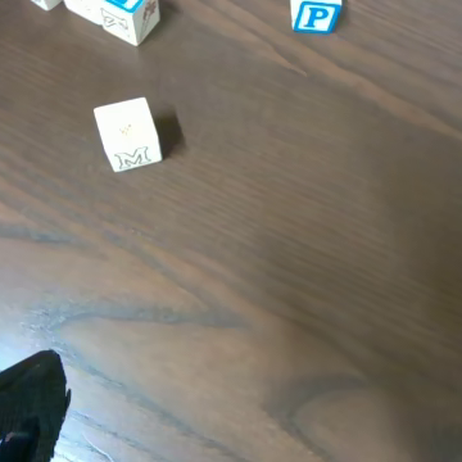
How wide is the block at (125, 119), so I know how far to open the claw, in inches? Approximately 1.2 inches.
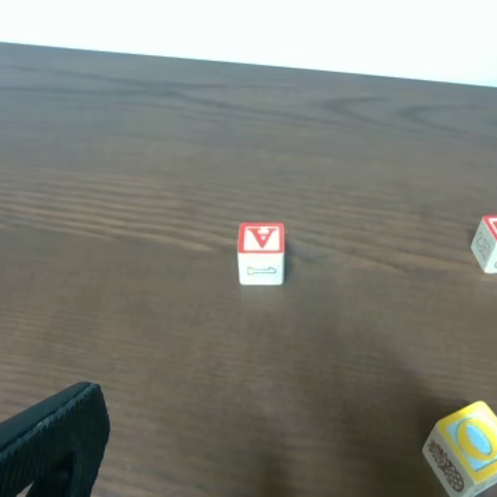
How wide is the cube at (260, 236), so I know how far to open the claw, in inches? Approximately 1.1 inches.
